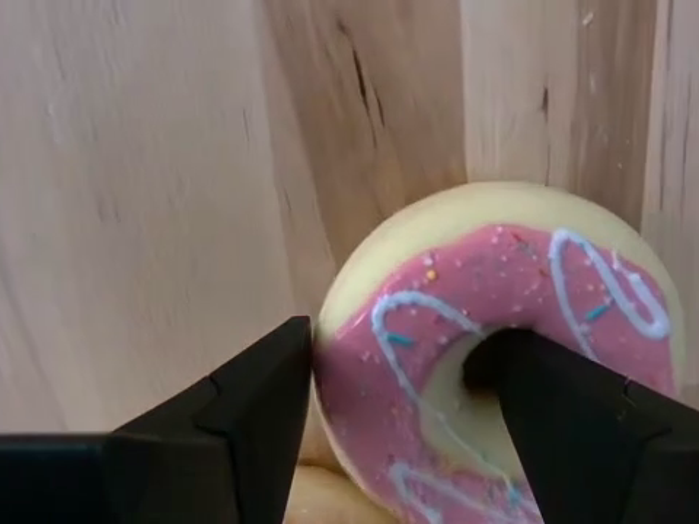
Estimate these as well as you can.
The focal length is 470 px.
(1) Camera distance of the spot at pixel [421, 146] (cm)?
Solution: Around 11.7 centimetres.
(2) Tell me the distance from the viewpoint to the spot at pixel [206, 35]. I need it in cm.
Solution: Around 11.3 centimetres.
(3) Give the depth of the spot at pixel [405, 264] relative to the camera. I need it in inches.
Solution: Around 3.6 inches.
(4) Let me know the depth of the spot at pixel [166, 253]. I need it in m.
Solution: Around 0.126 metres.
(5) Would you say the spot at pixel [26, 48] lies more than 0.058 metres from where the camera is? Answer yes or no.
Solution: Yes.
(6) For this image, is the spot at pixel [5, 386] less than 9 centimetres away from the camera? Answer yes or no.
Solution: No.
